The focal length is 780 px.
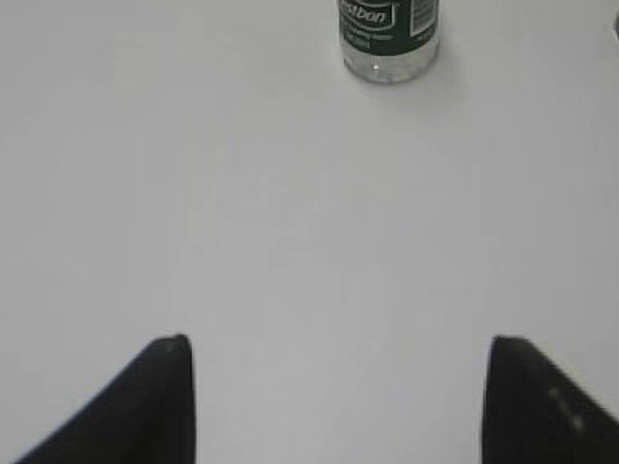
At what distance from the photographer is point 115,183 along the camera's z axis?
1.421 ft

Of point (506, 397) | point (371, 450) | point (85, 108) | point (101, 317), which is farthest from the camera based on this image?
point (85, 108)

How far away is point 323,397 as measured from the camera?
0.353 meters

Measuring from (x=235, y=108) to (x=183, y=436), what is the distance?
0.360m

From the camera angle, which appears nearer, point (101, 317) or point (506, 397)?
point (506, 397)

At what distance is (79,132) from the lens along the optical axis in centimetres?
45.7

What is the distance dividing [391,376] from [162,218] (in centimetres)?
14.8

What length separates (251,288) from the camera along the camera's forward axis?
388mm

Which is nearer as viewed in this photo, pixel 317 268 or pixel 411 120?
pixel 317 268

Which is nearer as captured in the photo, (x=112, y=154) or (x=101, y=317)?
(x=101, y=317)

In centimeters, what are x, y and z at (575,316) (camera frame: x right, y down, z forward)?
(12.2, 3.8, 36.6)

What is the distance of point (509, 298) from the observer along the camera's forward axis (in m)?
0.373

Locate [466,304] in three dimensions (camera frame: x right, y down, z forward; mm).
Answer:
(74, 34, 373)

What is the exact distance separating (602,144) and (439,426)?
183 mm

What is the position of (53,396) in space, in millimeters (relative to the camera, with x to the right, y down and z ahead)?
(-116, 74, 365)

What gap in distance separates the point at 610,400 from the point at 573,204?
0.341 feet

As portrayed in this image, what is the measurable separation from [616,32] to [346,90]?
0.548 ft

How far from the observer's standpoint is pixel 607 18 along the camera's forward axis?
1.560ft

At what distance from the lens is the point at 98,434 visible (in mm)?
90

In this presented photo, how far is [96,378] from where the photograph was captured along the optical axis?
1.207 ft

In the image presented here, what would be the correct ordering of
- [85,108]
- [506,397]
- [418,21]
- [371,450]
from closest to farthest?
[506,397] < [371,450] < [418,21] < [85,108]

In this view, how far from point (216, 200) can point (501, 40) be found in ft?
0.657

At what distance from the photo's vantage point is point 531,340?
360 mm
